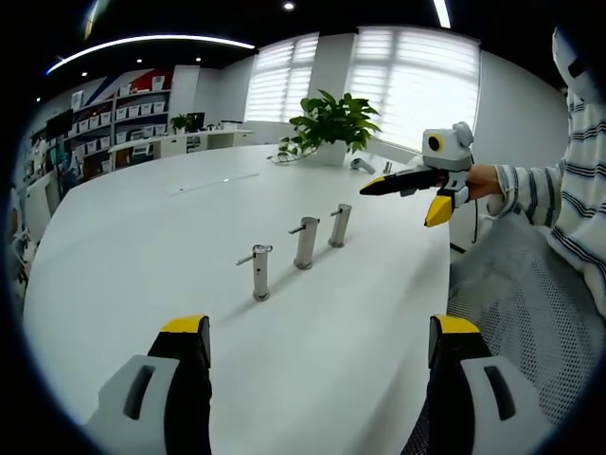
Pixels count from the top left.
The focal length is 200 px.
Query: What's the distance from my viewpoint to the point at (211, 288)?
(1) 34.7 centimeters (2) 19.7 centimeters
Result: 2
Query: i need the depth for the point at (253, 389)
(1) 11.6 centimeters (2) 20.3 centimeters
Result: 1
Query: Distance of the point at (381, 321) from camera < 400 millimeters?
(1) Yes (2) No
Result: 1
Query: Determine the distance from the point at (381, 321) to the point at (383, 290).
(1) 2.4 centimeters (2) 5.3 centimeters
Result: 2
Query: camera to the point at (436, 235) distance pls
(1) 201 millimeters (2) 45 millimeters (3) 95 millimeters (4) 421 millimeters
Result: 4
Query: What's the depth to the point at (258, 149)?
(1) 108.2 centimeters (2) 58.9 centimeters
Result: 1
